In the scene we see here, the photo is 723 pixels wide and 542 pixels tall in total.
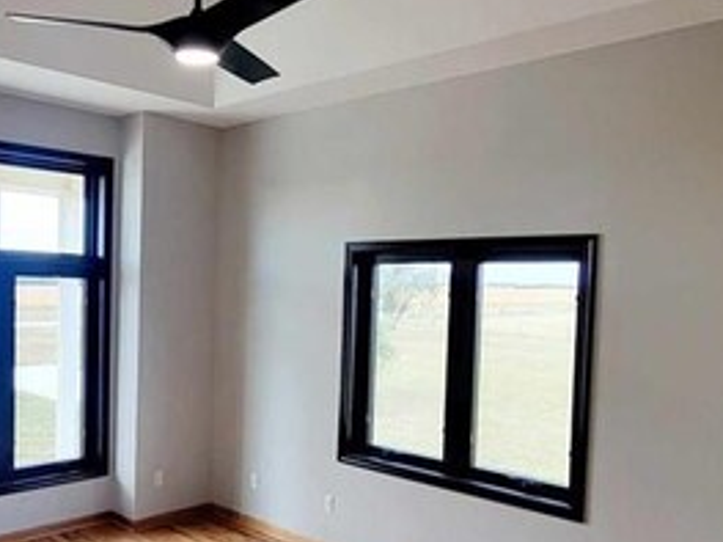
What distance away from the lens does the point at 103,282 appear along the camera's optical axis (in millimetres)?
4952

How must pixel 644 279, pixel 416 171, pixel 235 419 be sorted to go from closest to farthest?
pixel 644 279, pixel 416 171, pixel 235 419

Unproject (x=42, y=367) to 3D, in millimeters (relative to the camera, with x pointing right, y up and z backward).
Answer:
(-2091, -627, -4686)

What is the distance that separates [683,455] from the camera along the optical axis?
3.47 m

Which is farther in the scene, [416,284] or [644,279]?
[416,284]

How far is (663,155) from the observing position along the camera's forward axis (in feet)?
11.8

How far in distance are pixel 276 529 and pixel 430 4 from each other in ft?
10.8

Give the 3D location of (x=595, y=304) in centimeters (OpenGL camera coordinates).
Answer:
(105, -16, -375)

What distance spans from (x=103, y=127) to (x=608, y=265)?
3.18 meters

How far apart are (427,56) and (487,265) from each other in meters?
1.10

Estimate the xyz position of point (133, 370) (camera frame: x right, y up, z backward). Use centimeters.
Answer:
(-153, -66, -485)

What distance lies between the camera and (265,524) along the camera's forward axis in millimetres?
4982

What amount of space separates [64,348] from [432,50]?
300 cm

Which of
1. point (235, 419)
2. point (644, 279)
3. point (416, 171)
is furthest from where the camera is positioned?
point (235, 419)

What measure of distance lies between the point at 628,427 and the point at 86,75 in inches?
125

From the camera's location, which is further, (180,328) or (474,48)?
(180,328)

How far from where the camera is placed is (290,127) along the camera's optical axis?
498cm

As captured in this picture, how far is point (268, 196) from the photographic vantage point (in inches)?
200

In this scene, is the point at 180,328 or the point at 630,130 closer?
the point at 630,130

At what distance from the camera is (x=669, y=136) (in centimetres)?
359

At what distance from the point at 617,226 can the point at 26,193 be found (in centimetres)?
338

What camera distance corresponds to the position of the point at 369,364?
4.65m

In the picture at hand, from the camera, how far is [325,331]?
4.75 m
